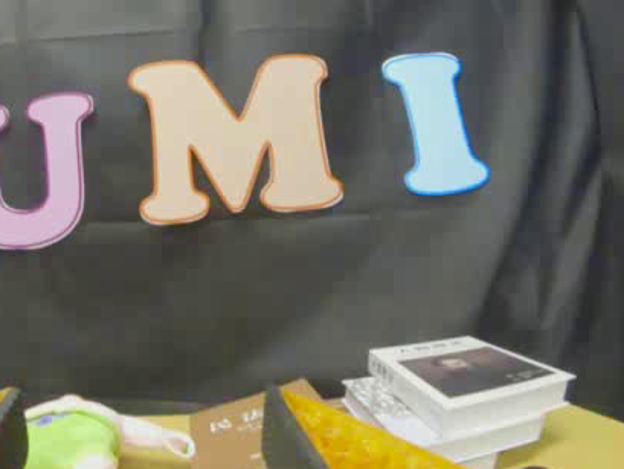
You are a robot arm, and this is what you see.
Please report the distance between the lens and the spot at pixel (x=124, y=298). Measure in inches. 32.9 inches
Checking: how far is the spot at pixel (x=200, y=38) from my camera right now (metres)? 0.857 metres
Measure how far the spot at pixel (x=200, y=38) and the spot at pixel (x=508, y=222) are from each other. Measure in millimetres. 719 millimetres
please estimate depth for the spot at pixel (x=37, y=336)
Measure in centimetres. 79.2 centimetres
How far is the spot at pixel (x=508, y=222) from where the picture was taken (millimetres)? 949 millimetres
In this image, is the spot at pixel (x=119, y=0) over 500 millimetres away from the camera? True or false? True
